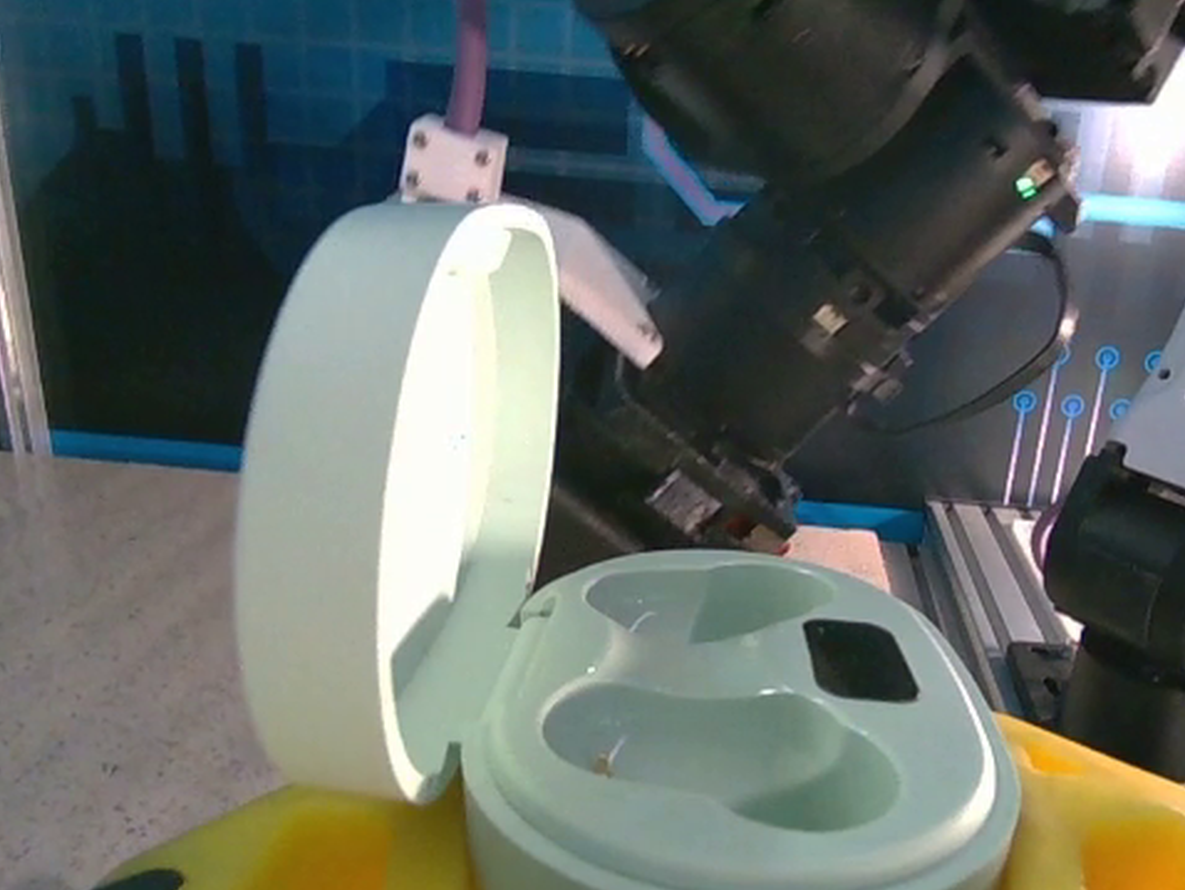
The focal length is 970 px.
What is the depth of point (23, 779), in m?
0.40
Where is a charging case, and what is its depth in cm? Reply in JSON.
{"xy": [687, 727], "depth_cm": 7.0}
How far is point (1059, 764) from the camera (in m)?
0.07
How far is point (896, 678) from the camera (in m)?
0.07
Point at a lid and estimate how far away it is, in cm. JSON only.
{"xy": [395, 447], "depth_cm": 5.4}
